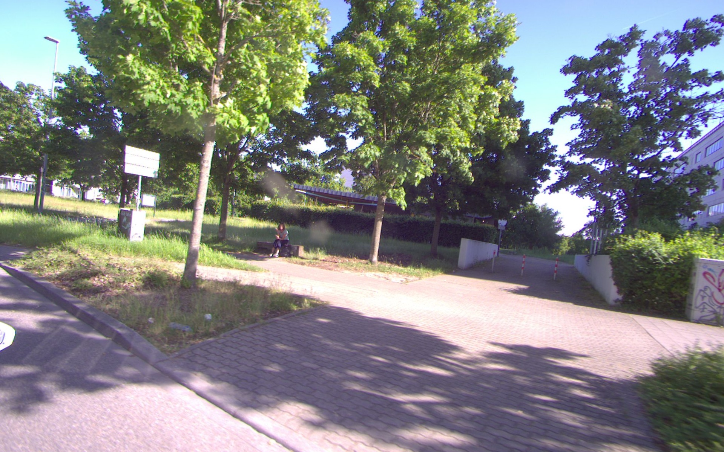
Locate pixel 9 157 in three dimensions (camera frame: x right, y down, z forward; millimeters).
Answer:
(-19893, -4283, 20931)

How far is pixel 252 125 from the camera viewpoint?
637 cm

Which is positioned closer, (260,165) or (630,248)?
(630,248)

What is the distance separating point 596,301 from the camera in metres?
10.7

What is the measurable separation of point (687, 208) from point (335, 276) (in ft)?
51.0

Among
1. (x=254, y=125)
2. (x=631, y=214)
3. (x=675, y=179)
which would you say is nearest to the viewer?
(x=254, y=125)

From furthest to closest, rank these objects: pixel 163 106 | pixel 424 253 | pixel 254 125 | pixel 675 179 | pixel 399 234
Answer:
pixel 399 234 > pixel 424 253 > pixel 675 179 > pixel 254 125 > pixel 163 106

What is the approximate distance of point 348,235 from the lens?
28.2 metres

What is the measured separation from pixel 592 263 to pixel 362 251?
34.9ft

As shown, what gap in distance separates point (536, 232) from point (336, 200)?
55991 millimetres

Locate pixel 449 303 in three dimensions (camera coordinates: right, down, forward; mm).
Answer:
(1903, 1445, 8258)

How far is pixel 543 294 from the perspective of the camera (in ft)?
36.7

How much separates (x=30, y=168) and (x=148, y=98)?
23.7 metres

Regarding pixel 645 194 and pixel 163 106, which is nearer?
pixel 163 106

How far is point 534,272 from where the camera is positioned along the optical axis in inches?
737

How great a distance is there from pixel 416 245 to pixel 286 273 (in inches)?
656

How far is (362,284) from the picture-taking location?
31.0 feet

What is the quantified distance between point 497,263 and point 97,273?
20567 mm

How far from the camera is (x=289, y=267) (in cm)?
1117

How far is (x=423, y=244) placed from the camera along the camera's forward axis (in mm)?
23731

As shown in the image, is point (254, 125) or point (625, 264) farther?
point (625, 264)

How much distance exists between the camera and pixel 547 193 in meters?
16.3

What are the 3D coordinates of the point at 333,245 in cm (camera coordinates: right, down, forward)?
(-175, 52, 2127)
